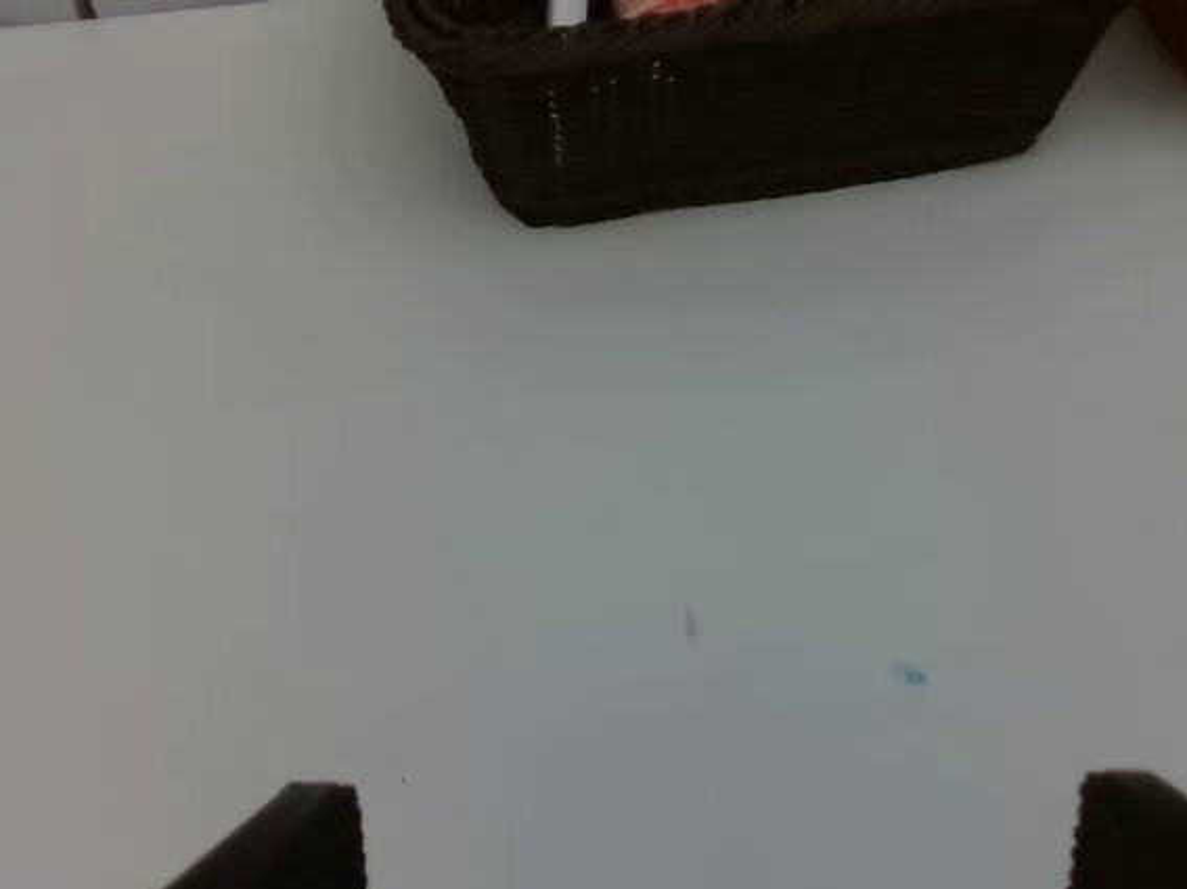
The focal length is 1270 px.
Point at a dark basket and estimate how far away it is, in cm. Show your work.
Position in the image: (742, 99)
Opposite edges: (459, 112), (1054, 112)
Apparent span = 1054 - 459 = 595 px
Real span ~ 24.8 cm
Distance from the camera = focal length * real span / apparent span = 1270 * 24.8 / 595 = 52.9 cm
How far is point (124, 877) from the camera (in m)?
0.37
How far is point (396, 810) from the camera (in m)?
0.38
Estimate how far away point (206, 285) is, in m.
0.52
